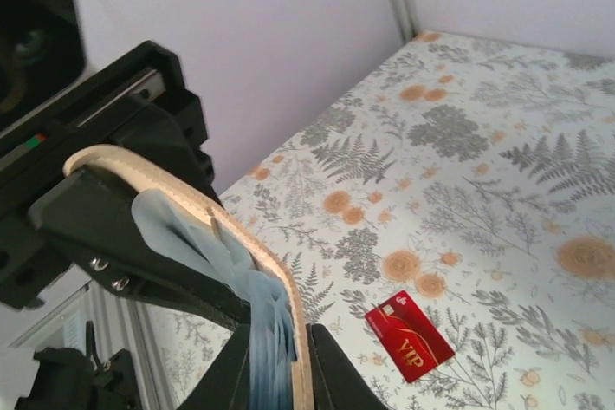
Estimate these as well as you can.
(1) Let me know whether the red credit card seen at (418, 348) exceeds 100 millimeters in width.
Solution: no
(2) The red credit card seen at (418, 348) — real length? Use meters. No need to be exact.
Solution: It's 0.08 meters long.
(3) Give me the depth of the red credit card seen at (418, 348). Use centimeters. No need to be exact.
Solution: Estimated at 37 centimeters.
